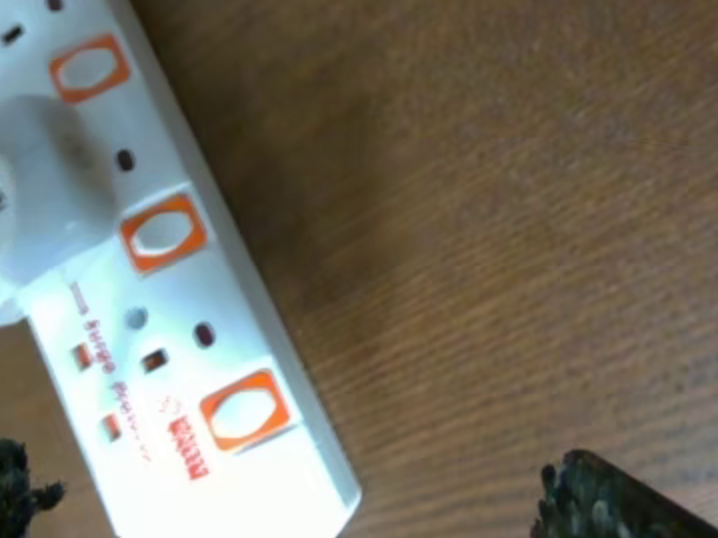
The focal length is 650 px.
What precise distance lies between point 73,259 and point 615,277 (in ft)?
0.469

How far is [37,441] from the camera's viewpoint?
0.729ft

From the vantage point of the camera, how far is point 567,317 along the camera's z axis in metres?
0.178

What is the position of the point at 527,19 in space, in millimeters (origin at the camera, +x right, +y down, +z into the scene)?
(45, -68, 177)

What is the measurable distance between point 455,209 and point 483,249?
0.044 ft

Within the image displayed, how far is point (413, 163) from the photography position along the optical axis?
18.6cm

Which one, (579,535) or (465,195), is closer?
(579,535)

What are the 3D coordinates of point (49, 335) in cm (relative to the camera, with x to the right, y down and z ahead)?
(-9.3, 2.0, 18.7)

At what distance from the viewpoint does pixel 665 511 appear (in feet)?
0.254

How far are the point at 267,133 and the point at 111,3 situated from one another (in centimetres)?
6.2

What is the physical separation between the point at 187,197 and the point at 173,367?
0.157 ft

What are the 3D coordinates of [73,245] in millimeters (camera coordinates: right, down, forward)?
(-74, -6, 162)

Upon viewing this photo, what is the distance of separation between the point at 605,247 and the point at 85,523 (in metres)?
0.188

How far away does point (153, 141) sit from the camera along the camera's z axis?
181 millimetres

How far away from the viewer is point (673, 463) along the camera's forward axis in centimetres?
17.3

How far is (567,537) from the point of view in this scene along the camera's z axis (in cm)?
9.6

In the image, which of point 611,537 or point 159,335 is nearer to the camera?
point 611,537

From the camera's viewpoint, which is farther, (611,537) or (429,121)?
(429,121)

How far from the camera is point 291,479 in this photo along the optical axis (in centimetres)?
17.4

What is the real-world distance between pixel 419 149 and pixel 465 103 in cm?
1.8

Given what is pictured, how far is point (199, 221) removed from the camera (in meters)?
0.180
